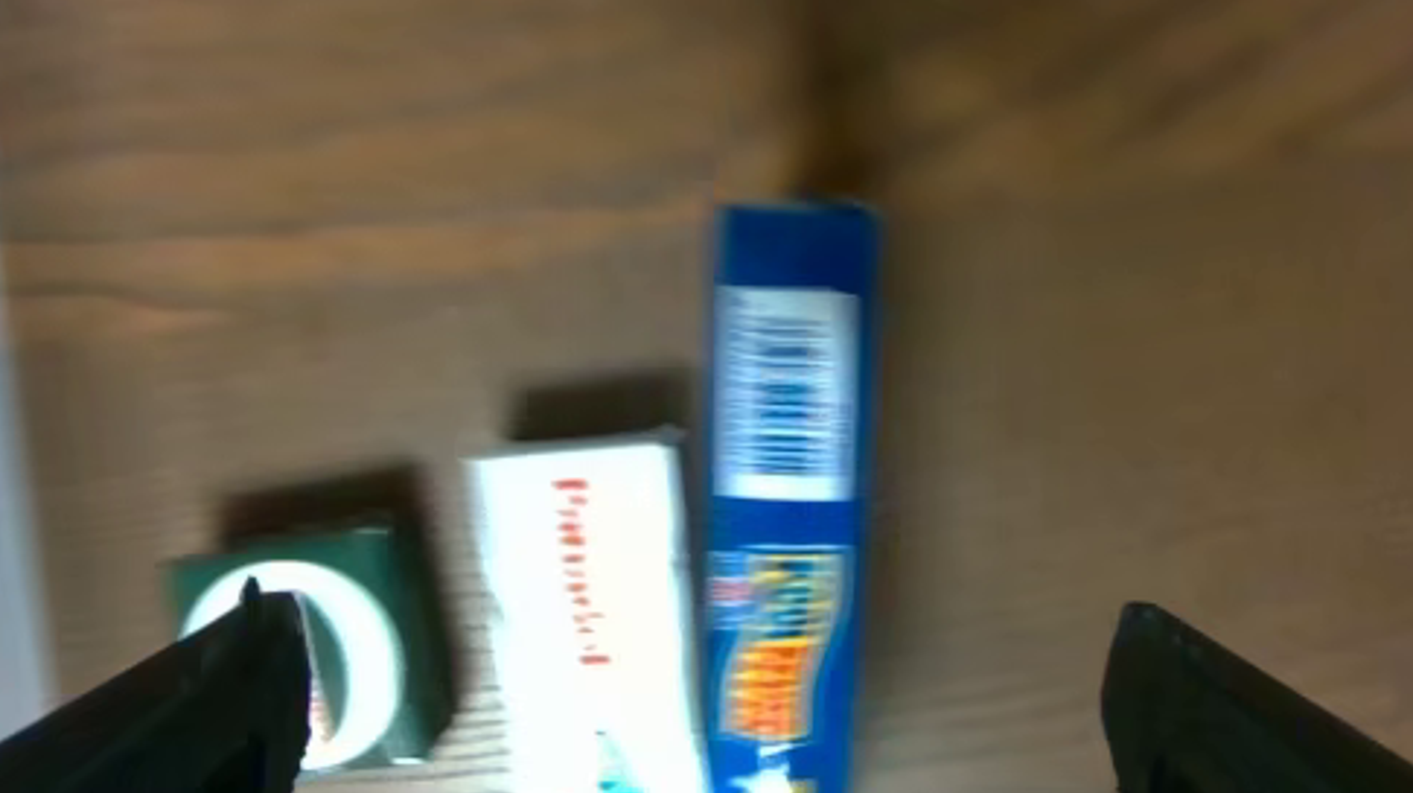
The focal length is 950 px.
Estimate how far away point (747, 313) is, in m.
0.153
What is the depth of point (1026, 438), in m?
0.251
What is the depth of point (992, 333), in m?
0.250
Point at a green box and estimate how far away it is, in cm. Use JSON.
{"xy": [353, 569], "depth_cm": 24.1}
